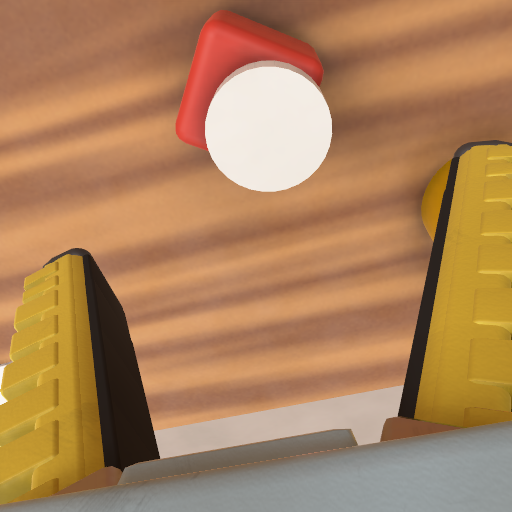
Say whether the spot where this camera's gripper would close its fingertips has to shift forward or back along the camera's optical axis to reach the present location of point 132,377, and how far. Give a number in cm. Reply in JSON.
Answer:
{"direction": "back", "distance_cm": 2.6}

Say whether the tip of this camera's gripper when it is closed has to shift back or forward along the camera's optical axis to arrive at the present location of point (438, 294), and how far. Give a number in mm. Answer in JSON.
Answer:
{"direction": "back", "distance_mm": 59}

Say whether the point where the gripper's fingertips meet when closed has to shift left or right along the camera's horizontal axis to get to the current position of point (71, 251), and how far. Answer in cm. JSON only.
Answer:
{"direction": "left", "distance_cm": 6.0}

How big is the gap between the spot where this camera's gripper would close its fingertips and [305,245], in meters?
0.196

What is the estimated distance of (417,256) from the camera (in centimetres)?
33.7

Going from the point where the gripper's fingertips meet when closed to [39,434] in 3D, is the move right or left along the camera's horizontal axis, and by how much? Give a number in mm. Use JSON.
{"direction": "left", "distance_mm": 41}

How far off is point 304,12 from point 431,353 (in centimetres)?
23.4

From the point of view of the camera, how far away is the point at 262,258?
0.341 meters

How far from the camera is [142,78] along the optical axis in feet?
0.894

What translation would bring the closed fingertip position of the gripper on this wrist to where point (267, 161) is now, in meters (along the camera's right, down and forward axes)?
(0.002, -0.041, 0.085)

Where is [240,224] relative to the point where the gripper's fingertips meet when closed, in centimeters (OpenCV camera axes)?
(-1.5, -1.7, 18.5)

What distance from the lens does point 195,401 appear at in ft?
1.410

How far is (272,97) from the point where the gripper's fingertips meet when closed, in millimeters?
96

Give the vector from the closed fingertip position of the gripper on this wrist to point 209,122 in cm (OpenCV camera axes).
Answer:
(-2.6, -5.7, 7.5)

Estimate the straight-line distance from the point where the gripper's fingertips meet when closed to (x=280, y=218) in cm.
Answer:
18.3

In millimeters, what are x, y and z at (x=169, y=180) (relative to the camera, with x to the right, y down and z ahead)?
(-58, -50, 308)

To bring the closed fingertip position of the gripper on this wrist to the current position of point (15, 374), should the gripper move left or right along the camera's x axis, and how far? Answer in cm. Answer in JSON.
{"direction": "left", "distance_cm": 5.4}

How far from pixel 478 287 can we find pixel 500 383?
20 mm

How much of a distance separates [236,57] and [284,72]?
1.03 inches

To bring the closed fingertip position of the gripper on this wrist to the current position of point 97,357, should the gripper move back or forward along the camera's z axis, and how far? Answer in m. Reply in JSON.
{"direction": "back", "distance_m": 0.044}
